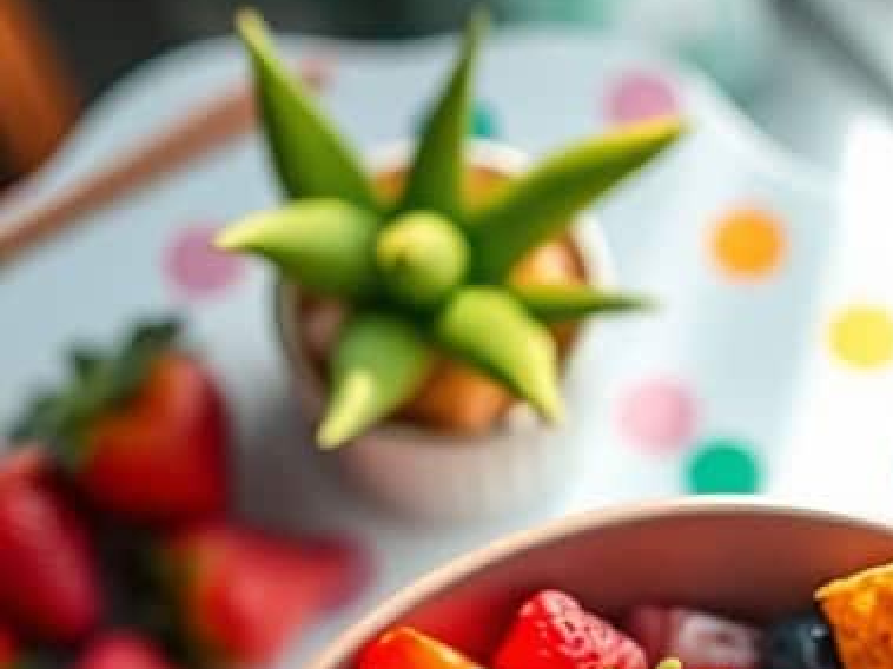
Operator: Along the viewing direction, how far away is the whole strawberry seen at <140, 429> in millimetres?
Robot: 747 mm
Operator: Could you tell me whether the whole strawberry seen at <140, 429> would fit into a gap 20 mm wide? True or false?
Robot: False
